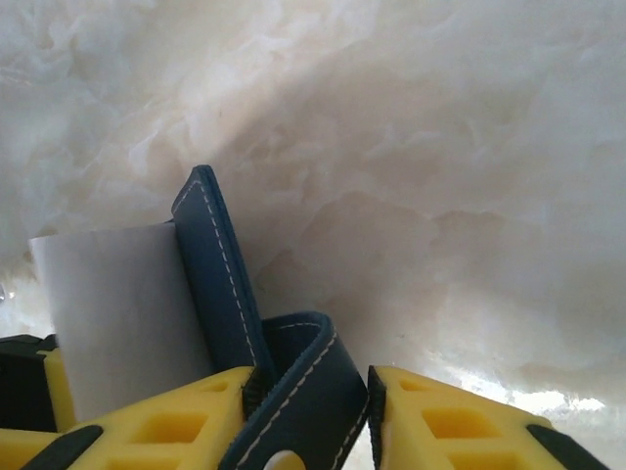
### In this image, is the surface at (573,319) over 20 cm away from the camera? Reply YES or NO.
NO.

### I'd like to know the distance between the surface at (519,141) and the surface at (590,262).
3.7 cm.

### I want to know how far the surface at (516,306) is from the camera.
11.0 cm.

### Q: distance between the surface at (516,306) and the surface at (375,94)?
7.6 cm.

### Report the depth value at the surface at (375,94).
12.0 cm.

### For this image, is the surface at (341,111) less than 20 cm away from the camera? Reply YES or NO.
YES.

### So is the surface at (519,141) further from the camera than 14 cm, would you say? Reply YES or NO.
NO.

